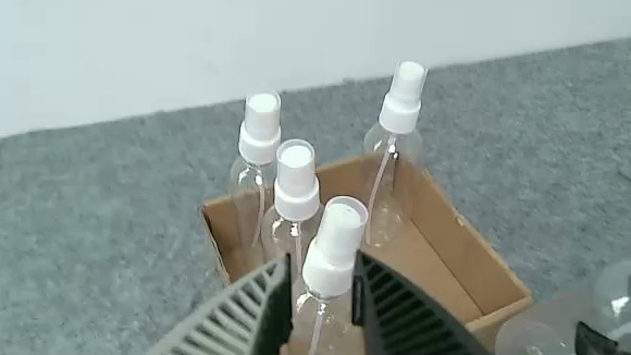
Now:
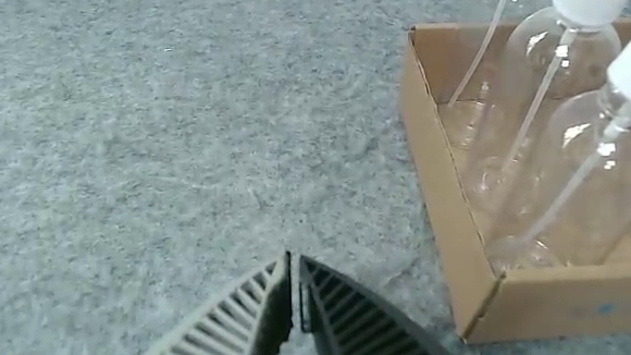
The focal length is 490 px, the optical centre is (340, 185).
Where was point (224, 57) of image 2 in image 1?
[53, 249]
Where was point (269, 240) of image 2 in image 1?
out of view
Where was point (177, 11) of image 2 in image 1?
out of view
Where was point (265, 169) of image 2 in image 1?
[109, 351]
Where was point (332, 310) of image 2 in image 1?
on the gripper
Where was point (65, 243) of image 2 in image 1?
out of view
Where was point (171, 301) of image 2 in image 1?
out of view
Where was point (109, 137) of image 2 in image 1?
out of view
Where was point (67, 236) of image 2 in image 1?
out of view
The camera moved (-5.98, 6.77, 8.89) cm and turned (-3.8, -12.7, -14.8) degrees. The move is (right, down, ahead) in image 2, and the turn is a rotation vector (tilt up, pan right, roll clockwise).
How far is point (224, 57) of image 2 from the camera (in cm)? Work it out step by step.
Same point in image 1: (53, 249)
Lens distortion: small
Corrected for the turn = (53, 249) rotated by (3.8, 12.7, 14.8) degrees = (181, 157)
Shift in y = 157 - 57 = 100 px
Pixels from centre = 157 - 185 = -28 px
Depth = (focal length · move down - pixels from centre · move ahead) / shift = (490 · 6.77 - (-28) · 8.89) / 100 = (3317.3 - (-248.92)) / 100 = 3566.22 / 100 = 35.7 cm
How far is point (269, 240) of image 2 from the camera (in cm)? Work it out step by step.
Same point in image 1: out of view, so can't triangulate
Depth ≈ 27.0 cm
